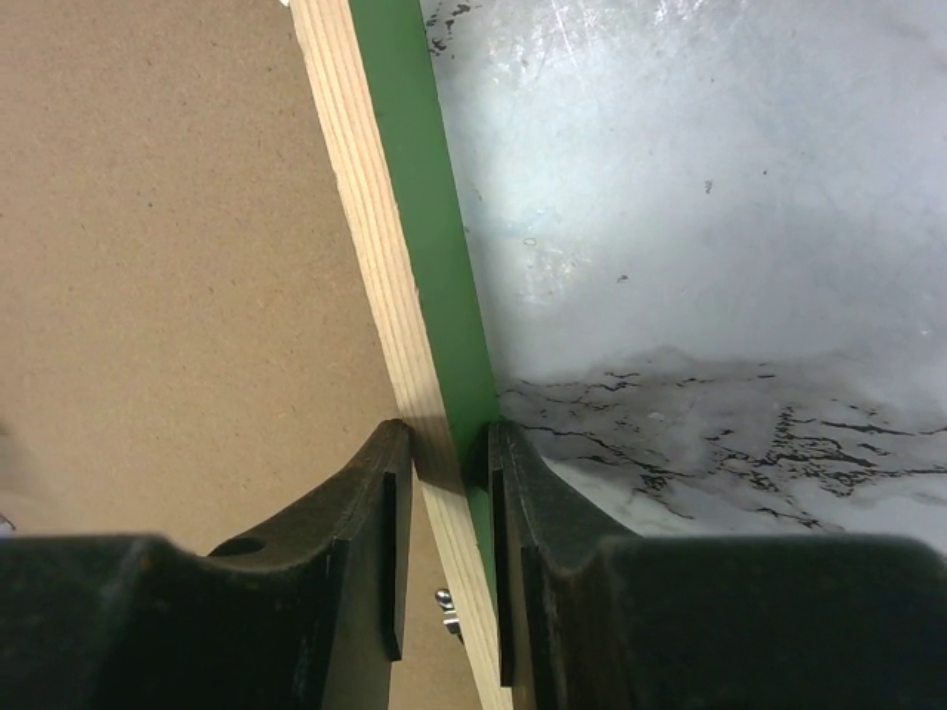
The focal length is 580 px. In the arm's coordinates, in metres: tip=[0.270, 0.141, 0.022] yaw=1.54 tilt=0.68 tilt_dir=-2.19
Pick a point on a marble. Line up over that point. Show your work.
Marble: at (702, 184)
Spot straight below the gripper: (453, 434)
Gap right in the picture ~ 0.048 m
Gap up in the picture ~ 0.067 m
Picture right, in the arm's axes = (cos(yaw), sin(yaw)) = (cos(1.54), sin(1.54)) = (0.031, 1.000)
Picture up, in the arm's axes = (-sin(yaw), cos(yaw)) = (-1.000, 0.031)
Move = gap right * picture right + gap up * picture up = 0.048 * (0.031, 1.000) + 0.067 * (-1.000, 0.031) = (-0.066, 0.050) m
Target = tip + move = (0.270, 0.141) + (-0.066, 0.050) = (0.204, 0.191) m
Length of the move = sqrt((-0.066)**2 + 0.050**2) = 0.083 m
Lined up before moving (within 0.02 m)? 0.083 >= 0.02, so no
